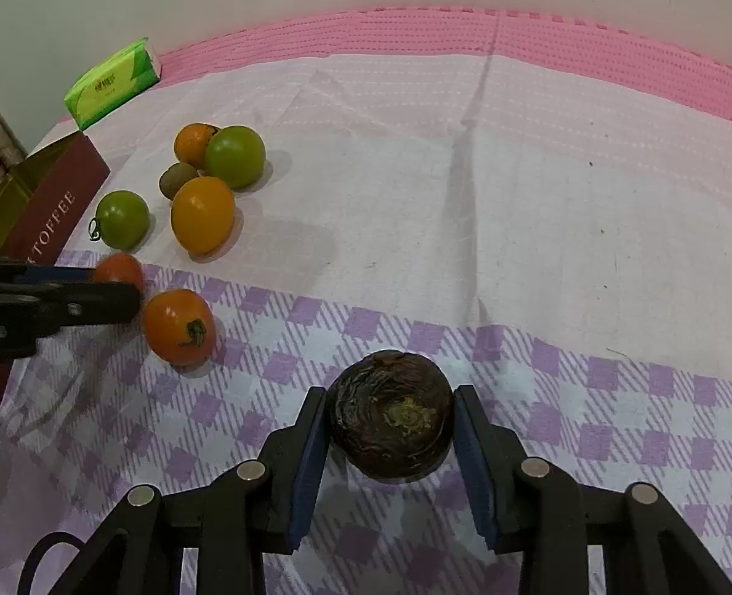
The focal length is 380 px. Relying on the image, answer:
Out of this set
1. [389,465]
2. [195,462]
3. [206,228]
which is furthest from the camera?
[206,228]

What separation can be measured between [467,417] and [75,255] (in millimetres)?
273

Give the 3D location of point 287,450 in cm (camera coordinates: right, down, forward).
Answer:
(-1.9, 3.7, 8.4)

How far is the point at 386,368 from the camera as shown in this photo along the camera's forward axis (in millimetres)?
107

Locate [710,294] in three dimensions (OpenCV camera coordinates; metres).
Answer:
(0.157, -0.002, 0.120)

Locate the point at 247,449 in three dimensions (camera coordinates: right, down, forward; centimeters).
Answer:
(-4.4, 5.6, 12.7)

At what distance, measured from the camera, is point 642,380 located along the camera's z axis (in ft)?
0.36

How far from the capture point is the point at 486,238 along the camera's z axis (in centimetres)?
15.6

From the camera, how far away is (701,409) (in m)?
0.10

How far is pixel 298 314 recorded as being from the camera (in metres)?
0.15

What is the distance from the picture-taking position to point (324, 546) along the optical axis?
10.5cm

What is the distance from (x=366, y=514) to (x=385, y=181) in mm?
152

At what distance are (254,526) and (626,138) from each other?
0.26 metres

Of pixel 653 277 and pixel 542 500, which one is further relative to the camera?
pixel 653 277

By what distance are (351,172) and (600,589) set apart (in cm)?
21.7

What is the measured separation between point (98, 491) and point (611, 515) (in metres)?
0.19

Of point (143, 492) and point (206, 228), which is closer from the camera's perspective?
point (143, 492)

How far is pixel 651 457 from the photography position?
0.313 ft

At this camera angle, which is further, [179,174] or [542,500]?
[179,174]

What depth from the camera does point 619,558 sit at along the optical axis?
0.160ft

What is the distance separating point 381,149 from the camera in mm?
202

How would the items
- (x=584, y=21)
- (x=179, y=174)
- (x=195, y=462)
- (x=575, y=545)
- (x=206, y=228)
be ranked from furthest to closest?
(x=584, y=21) > (x=179, y=174) > (x=206, y=228) > (x=195, y=462) > (x=575, y=545)

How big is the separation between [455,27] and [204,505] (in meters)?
0.41
